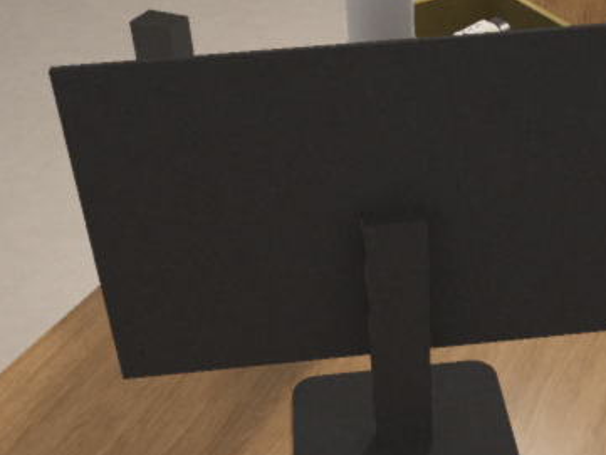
<question>Tell me by how much point column 563, row 267 is farther from the camera than point column 57, row 76.</question>
<answer>12.5 cm.</answer>
<question>Tell me the distance from the viewpoint to the monitor at pixel column 385, row 222.</question>
<answer>85.7 cm.</answer>
<question>Point column 474, row 256 — depth?</question>
<answer>91.0 cm.</answer>
<question>Tell me the distance from the viewpoint to point column 408, row 220.</question>
<answer>85.6 cm.</answer>
<question>Work out how far point column 91, row 165 is from the camera's viewpoint.</question>
<answer>84.3 cm.</answer>
<question>which is nearer, point column 355, row 365 or point column 245, row 296</question>
<answer>Point column 245, row 296.</answer>
